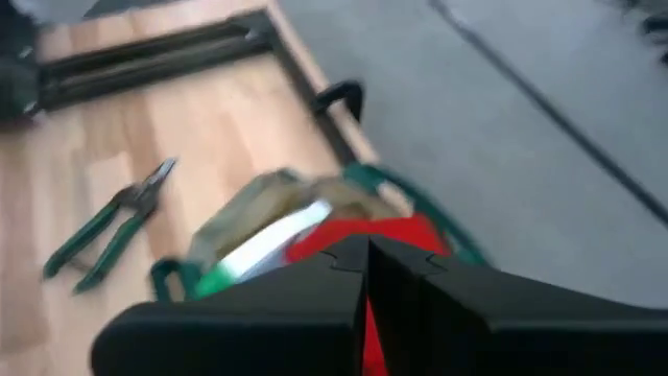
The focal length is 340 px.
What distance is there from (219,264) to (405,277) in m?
0.133

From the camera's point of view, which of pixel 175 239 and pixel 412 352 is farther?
pixel 175 239

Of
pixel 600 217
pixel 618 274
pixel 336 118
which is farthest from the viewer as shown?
pixel 600 217

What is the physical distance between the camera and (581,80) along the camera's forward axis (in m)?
1.844

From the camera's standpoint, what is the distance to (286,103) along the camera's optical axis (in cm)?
45.8

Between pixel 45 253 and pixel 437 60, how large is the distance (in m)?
1.931

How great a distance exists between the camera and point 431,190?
1428 mm

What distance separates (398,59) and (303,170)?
65.39 inches

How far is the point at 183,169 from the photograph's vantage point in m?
0.398

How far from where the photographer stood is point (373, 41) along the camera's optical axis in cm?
193.4

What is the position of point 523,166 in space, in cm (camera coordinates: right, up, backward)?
(84.8, 10.6, -152.0)

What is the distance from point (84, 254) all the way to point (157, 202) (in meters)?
0.083

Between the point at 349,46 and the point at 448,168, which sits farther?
the point at 349,46

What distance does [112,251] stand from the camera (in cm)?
33.3

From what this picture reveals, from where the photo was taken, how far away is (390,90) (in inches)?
68.10

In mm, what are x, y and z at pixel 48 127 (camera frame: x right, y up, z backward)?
(-358, 78, -420)

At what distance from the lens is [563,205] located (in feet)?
4.675

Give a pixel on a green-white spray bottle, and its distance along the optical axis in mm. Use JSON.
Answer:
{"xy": [261, 251], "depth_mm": 182}
